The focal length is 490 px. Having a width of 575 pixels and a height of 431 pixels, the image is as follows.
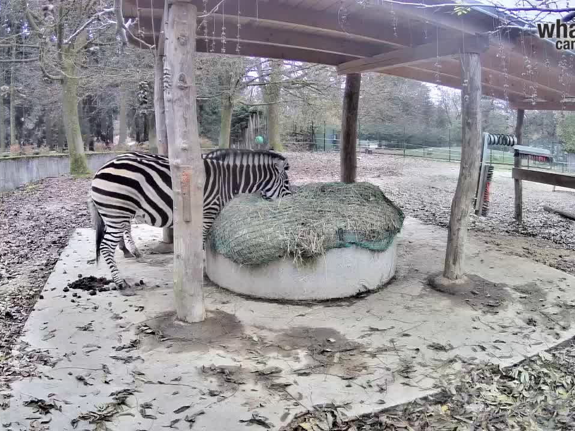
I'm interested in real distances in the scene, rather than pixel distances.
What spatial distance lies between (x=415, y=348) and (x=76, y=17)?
460 inches

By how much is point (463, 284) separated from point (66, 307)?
14.3 ft

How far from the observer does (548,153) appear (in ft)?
32.1

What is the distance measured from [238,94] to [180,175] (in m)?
12.7

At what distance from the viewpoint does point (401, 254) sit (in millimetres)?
7282

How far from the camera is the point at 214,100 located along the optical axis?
69.2 feet

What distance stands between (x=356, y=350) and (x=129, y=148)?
21.9 meters

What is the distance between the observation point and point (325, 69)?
49.4ft

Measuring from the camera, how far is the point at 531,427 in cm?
322

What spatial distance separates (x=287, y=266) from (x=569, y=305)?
2989mm

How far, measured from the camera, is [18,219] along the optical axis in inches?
393

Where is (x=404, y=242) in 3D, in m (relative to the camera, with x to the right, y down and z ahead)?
(1.86, 0.43, 8.01)

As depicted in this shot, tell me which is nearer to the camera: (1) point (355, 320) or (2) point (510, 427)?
(2) point (510, 427)

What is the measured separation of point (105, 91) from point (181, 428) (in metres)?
22.0

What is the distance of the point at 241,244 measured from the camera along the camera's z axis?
534 centimetres

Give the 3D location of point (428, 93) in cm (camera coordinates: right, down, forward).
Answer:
(697, -608, 2499)

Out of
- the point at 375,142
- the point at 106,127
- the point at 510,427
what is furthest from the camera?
the point at 106,127

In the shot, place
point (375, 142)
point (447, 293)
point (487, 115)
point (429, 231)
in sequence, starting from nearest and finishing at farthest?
point (447, 293), point (429, 231), point (487, 115), point (375, 142)

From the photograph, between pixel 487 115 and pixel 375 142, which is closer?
pixel 487 115

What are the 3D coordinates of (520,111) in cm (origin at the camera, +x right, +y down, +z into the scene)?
(465, -209, 1017)

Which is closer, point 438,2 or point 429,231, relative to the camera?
point 438,2

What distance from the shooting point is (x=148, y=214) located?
6.01m

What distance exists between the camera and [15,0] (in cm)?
1147
